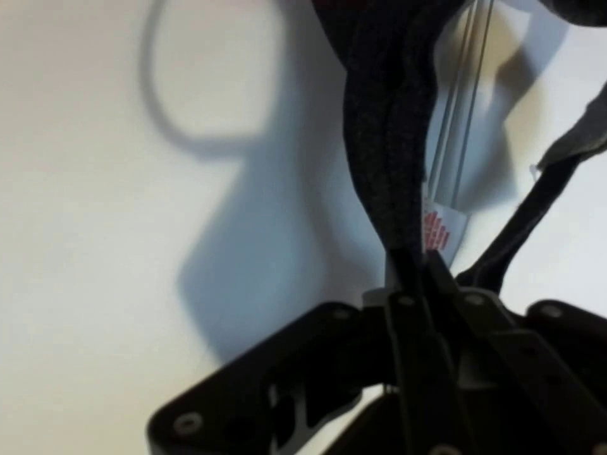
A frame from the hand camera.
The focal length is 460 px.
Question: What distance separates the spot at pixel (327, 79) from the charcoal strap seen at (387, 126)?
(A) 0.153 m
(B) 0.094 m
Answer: (A)

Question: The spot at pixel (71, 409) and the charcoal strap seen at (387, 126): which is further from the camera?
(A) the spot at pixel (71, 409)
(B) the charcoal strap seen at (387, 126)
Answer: (A)

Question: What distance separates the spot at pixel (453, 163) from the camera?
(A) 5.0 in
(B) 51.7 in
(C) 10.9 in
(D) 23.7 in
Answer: (C)

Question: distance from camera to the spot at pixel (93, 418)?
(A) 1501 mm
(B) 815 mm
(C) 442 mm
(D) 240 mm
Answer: (D)

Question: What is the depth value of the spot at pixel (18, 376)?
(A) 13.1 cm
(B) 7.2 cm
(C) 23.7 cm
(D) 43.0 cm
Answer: (C)

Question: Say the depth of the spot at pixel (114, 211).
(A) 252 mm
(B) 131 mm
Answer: (A)

